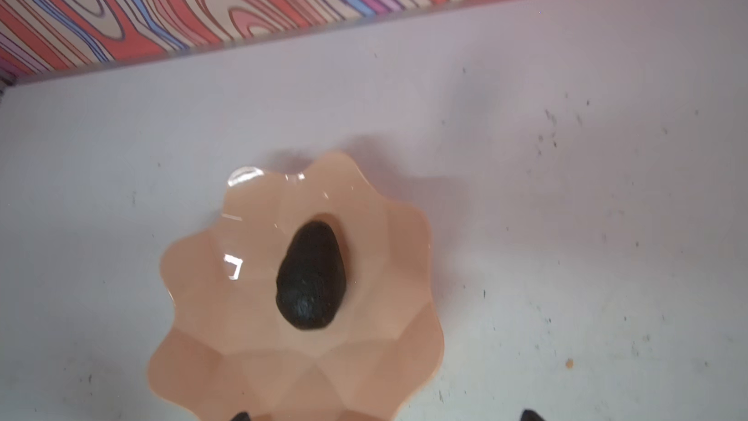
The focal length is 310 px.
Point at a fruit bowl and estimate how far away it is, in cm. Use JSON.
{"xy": [323, 386], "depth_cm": 27.2}
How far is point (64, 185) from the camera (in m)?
0.422
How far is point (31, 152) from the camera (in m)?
0.452
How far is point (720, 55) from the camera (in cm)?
29.8
